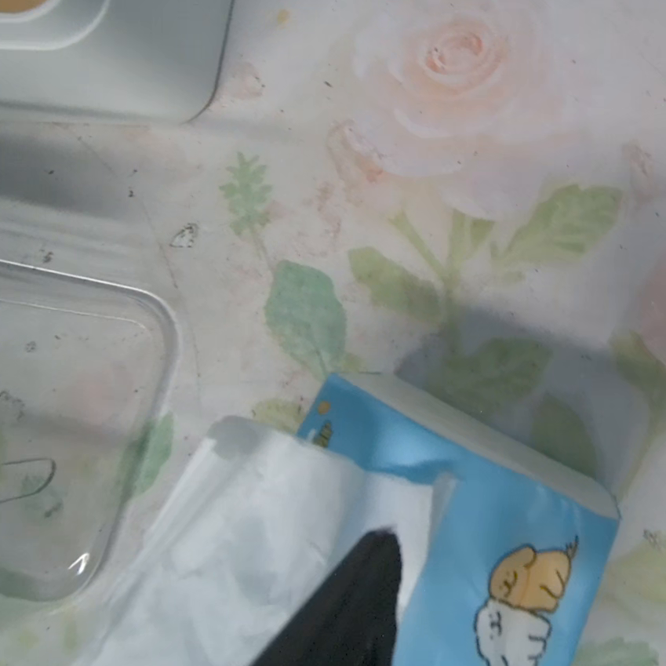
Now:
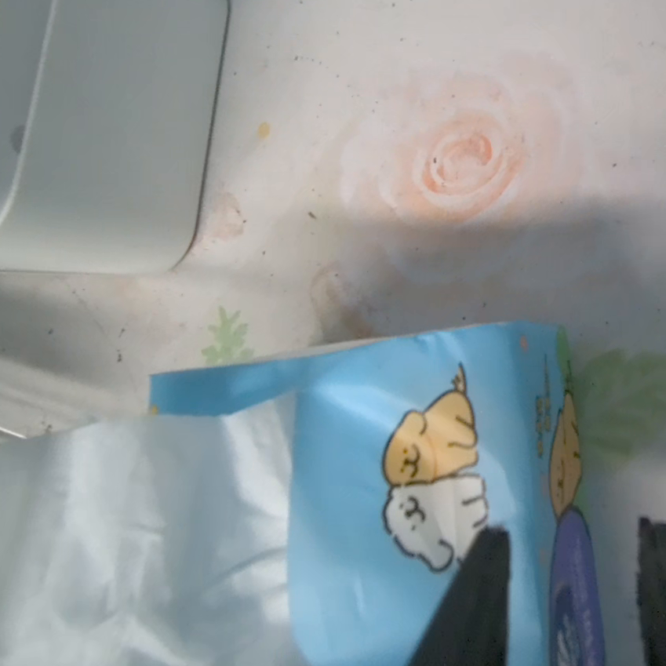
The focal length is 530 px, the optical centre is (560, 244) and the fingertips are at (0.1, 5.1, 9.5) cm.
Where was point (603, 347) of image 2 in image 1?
[565, 182]
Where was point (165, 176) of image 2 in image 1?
[197, 39]
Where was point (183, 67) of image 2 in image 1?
out of view
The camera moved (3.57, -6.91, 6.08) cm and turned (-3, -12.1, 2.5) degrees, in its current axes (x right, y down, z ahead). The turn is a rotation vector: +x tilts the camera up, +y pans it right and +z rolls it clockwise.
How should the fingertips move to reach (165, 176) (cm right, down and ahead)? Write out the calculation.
Same point in image 1: (197, 39)
Lens distortion: small
Without the rotation = (197, 39) rotated by (3, 12.1, -2.5) degrees = (329, 44)
Parallax in x = 329 - 165 = 164 px
Pixels from centre = 329 - 560 = -231 px
Depth = (focal length * move right - pixels from centre * move ahead) / parallax = (530 * 3.57 - (-231) * 6.08) / 164 = (1892.1 - (-1404.48)) / 164 = 3296.58 / 164 = 20.1 cm
Right of the camera: about -15.1 cm
Down from the camera: about -2.4 cm
Offset = (right, down, depth) - fingertips = (-15.1, -2.4, 20.1) - (0.1, 5.1, 9.5) = (-15.2, -7.5, 10.6) cm
Is that point where the fingertips would close? no
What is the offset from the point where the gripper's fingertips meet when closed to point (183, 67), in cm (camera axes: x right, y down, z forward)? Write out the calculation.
Same point in image 1: out of view, so can't triangulate
Estimated depth: about 20.5 cm
Right of the camera: about -14.6 cm
Down from the camera: about -6.4 cm
Offset = (right, down, depth) - fingertips = (-14.6, -6.4, 20.5) - (0.1, 5.1, 9.5) = (-14.7, -11.5, 11.0) cm
Is that point where the fingertips would close? no
